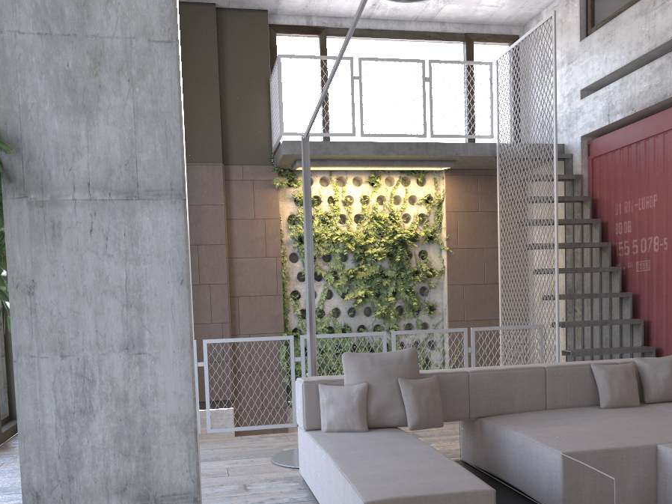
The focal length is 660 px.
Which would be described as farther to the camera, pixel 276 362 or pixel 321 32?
pixel 321 32

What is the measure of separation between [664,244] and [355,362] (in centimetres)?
428

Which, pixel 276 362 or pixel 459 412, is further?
pixel 276 362

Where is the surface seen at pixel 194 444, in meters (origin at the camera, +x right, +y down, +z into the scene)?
(-0.34, 0.46, 1.53)

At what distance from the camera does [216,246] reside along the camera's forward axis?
27.7 ft

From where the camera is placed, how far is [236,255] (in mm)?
8622

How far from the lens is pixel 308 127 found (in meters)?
5.51

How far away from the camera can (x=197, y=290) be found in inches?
329

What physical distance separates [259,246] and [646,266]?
4632 millimetres

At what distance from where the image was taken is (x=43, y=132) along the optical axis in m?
1.52

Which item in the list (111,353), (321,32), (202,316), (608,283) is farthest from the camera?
(321,32)

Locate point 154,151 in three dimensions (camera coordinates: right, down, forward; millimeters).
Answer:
(-425, -232, 1571)

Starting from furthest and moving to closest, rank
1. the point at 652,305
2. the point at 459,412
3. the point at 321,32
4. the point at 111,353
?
the point at 321,32, the point at 652,305, the point at 459,412, the point at 111,353

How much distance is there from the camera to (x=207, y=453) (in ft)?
18.9

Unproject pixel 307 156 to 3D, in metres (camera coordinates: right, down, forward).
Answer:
(-0.24, -0.79, 5.62)

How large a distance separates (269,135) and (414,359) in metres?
5.03

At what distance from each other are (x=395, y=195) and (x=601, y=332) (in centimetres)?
327

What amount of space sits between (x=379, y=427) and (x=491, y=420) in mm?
837

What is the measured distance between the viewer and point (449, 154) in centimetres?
843

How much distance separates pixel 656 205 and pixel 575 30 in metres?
2.67

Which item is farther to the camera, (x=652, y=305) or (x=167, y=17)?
(x=652, y=305)

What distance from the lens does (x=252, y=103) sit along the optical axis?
29.0ft

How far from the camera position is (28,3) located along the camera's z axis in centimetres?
154
